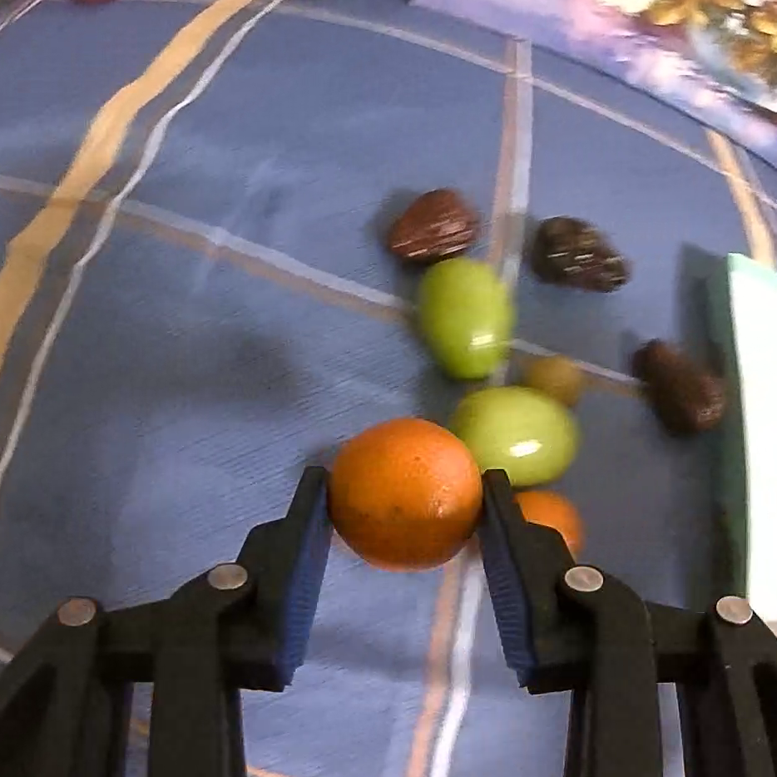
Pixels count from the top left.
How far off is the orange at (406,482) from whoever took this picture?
102 mm.
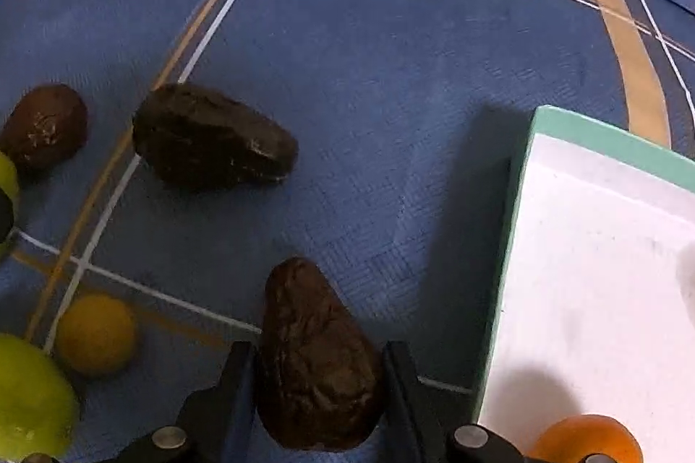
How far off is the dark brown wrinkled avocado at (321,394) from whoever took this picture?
101 mm.
